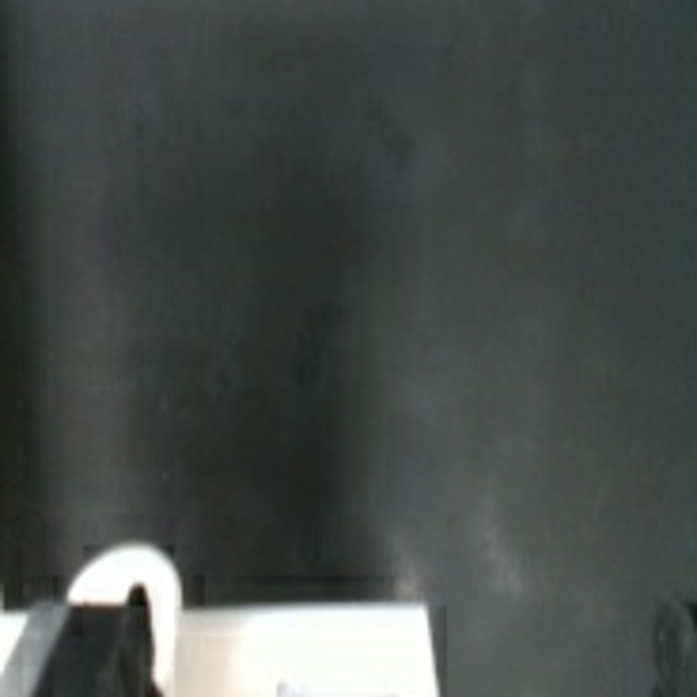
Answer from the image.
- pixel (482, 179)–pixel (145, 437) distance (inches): 4.0
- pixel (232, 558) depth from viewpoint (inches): 7.1
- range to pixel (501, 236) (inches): 6.4
